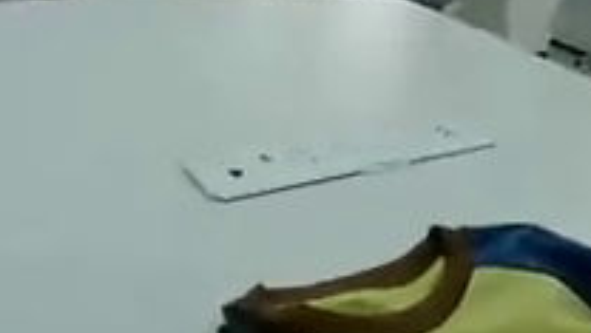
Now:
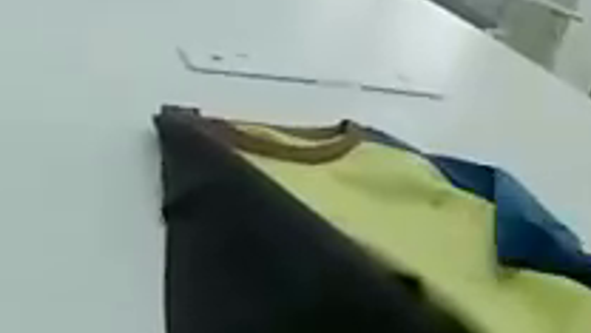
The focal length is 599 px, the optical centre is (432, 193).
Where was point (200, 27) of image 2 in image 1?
[194, 118]
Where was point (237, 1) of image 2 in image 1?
[218, 61]
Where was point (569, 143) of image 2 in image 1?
out of view
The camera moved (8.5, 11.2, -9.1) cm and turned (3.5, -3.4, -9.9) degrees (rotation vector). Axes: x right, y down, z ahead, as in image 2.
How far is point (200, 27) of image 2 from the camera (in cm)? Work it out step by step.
Same point in image 1: (194, 118)
Lens distortion: too large to triangulate
Estimated depth: about 59.1 cm
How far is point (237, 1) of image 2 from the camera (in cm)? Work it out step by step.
Same point in image 1: (218, 61)
Lens distortion: too large to triangulate
Estimated depth: about 73.8 cm
